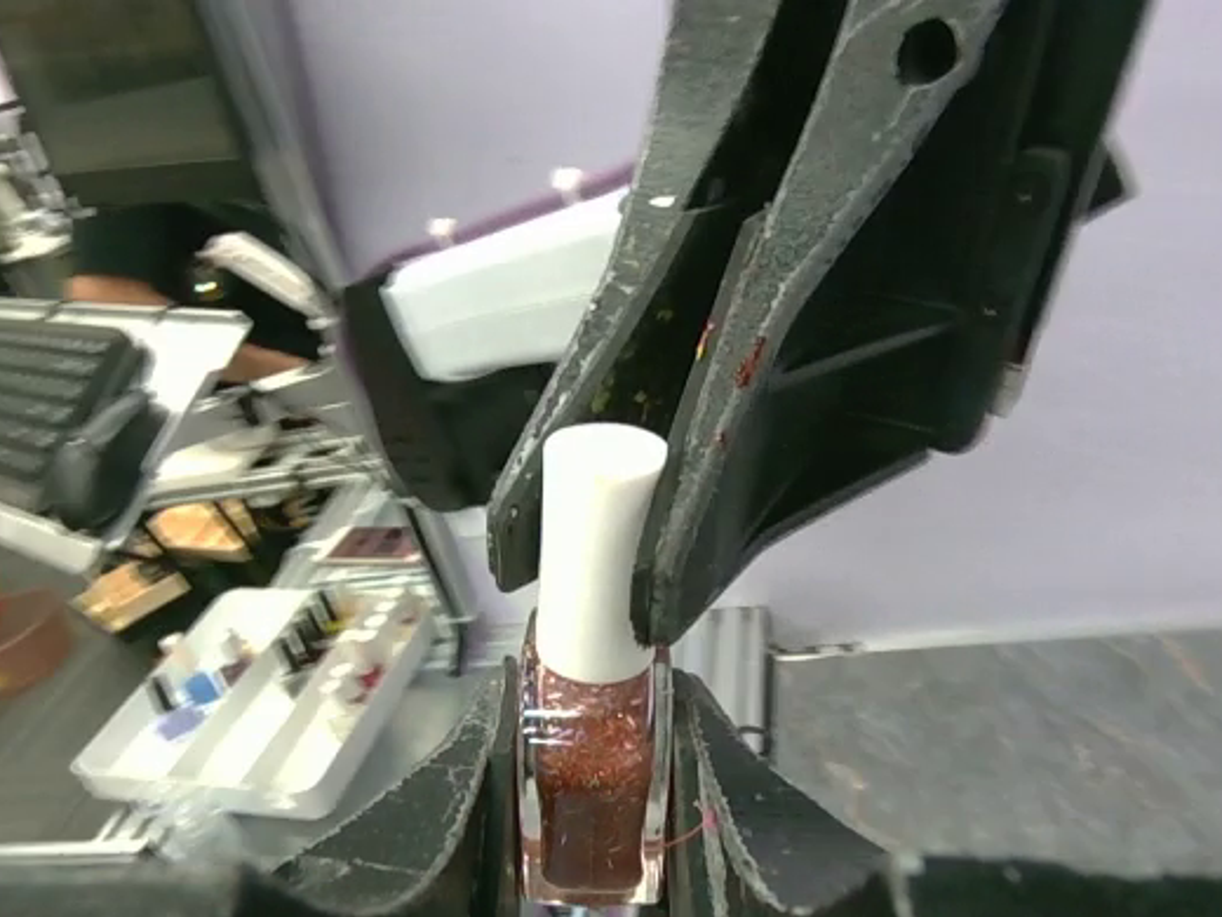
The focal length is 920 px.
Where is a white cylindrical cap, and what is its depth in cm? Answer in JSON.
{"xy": [605, 469], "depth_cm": 10.6}
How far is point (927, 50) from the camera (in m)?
0.120
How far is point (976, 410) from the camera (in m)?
0.153
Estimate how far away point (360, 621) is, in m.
0.890
